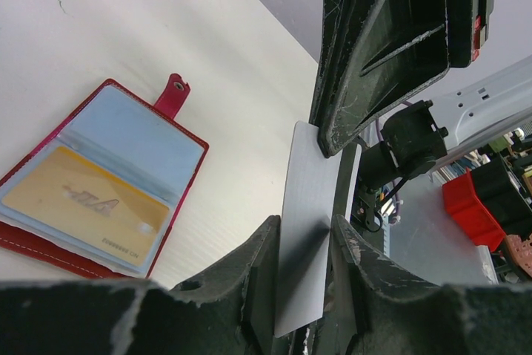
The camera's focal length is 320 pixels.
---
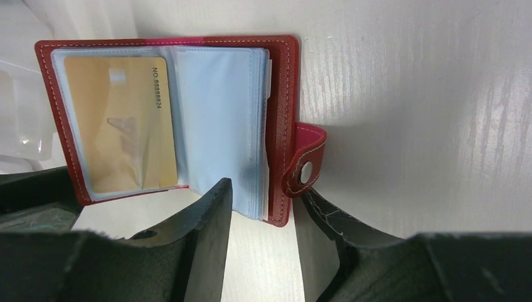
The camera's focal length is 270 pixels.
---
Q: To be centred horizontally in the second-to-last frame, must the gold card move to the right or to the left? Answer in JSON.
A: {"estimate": "right"}
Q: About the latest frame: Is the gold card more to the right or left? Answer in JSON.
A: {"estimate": "left"}
